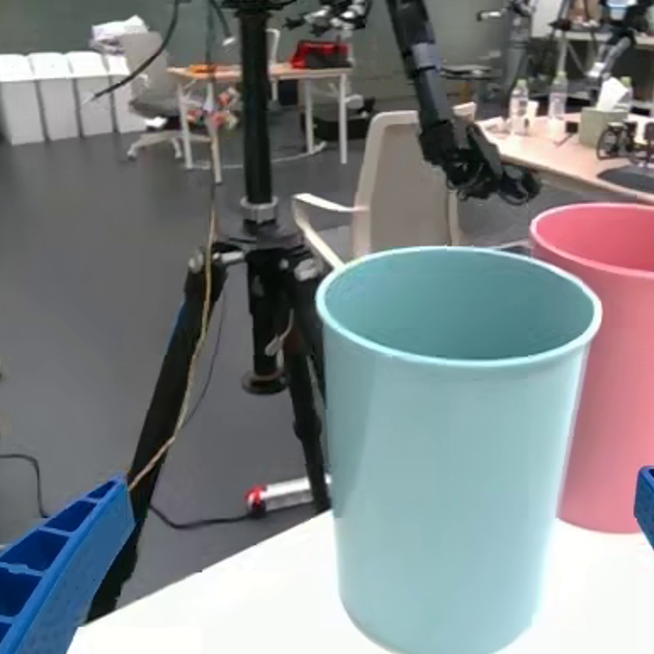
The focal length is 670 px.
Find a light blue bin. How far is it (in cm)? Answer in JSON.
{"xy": [451, 411], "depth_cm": 33.0}
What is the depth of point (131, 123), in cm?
617.3
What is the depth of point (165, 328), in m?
2.699
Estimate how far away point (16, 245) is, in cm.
354.6
